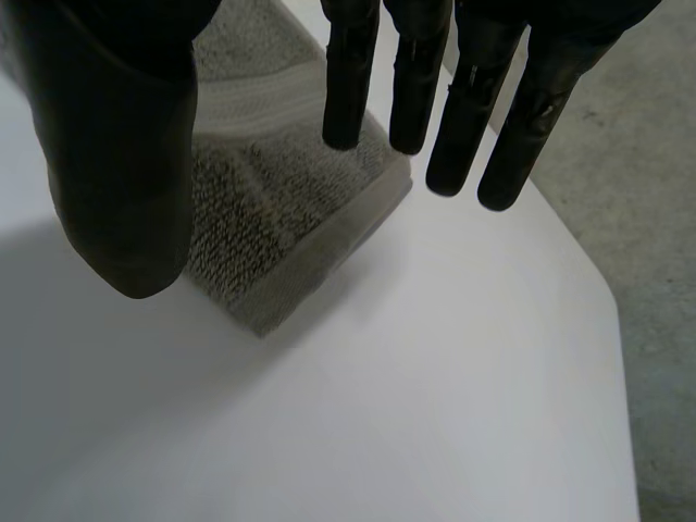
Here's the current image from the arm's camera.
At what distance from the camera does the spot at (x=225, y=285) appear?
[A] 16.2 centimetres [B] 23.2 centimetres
[A]
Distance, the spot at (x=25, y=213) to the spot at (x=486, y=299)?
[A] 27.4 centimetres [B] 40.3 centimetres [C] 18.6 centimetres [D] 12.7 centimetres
[A]
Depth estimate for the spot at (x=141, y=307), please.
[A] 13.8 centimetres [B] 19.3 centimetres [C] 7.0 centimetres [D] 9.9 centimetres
[A]
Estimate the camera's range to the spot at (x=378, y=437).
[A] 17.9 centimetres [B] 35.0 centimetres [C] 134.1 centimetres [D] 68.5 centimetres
[A]
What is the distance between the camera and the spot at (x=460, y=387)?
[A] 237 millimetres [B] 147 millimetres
[A]
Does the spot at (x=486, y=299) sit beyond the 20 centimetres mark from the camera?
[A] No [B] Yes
[B]
